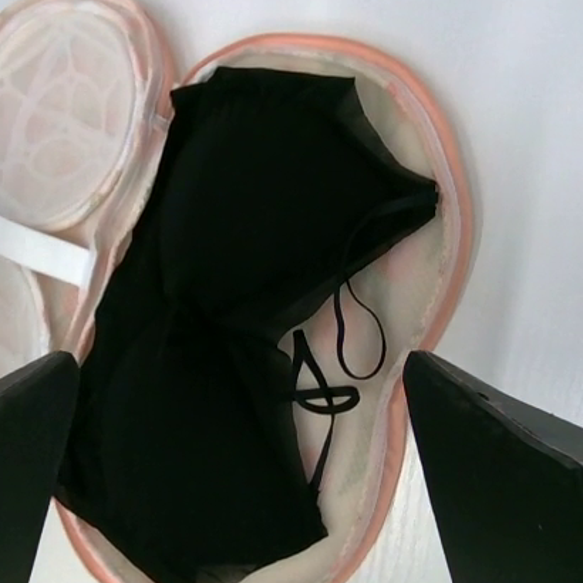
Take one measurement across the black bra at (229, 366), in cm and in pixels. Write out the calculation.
Real size ≈ 27.9 cm
Endpoints: (156, 580), (330, 76)
Size in the image = √((330 − 156)² + (580 − 76)²) = 533 px
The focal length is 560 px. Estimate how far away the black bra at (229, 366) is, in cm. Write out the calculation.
Depth = focal length × real size ÷ size in the image = 560 × 27.9 ÷ 533 = 29.3 cm
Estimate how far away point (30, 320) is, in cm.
33.4
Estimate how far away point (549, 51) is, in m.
0.25
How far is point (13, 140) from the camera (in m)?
0.38
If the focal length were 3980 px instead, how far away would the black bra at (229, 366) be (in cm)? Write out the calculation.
Depth = focal length × real size ÷ size in the image = 3980 × 27.9 ÷ 533 = 208.3 cm
